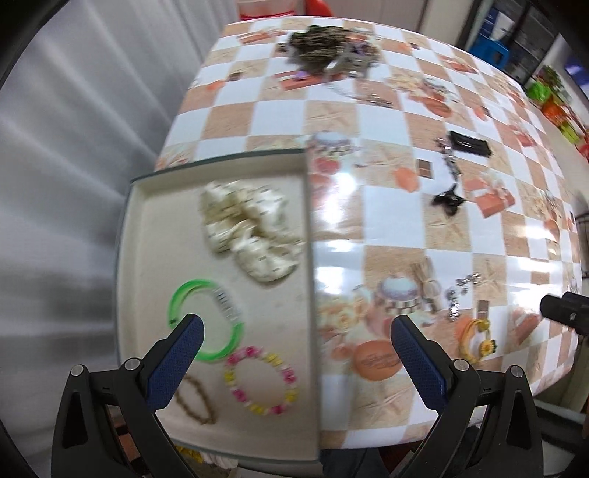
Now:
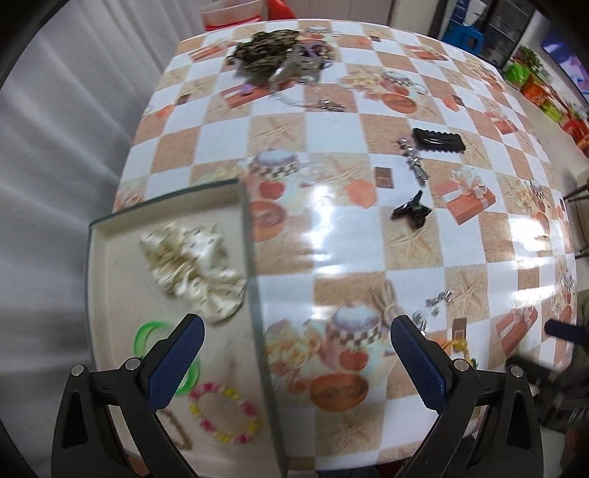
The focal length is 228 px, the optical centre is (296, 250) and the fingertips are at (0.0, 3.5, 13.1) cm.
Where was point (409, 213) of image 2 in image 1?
[445, 201]
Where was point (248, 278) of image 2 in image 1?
[306, 241]
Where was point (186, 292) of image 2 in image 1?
[245, 248]
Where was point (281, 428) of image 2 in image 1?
[319, 398]
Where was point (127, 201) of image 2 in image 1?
[173, 163]
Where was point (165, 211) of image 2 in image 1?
[222, 173]
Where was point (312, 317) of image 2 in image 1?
[361, 284]
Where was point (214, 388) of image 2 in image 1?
[256, 352]
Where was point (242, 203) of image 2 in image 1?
[304, 173]
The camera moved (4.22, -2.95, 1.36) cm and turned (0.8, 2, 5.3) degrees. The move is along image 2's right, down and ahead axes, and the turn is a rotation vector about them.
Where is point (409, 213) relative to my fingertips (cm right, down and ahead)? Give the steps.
In image 1: (445, 201)
Lens distortion: too large to triangulate
Depth by eye: about 20.3 cm
Right of the camera: about 11.2 cm
Down from the camera: about -3.7 cm
From the fingertips = (right, down, depth) - fingertips = (11.2, -3.7, 20.3) - (0.0, 3.5, 13.1) = (11.2, -7.2, 7.2) cm
If I closed now, would that point be between the fingertips? no
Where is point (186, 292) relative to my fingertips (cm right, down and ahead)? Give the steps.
In image 1: (245, 248)
Lens distortion: too large to triangulate
Depth by eye: about 16.9 cm
Right of the camera: about -9.0 cm
Down from the camera: about 3.4 cm
From the fingertips = (right, down, depth) - fingertips = (-9.0, 3.4, 16.9) - (0.0, 3.5, 13.1) = (-9.0, -0.1, 3.8) cm
If I closed now, would that point be between the fingertips? no
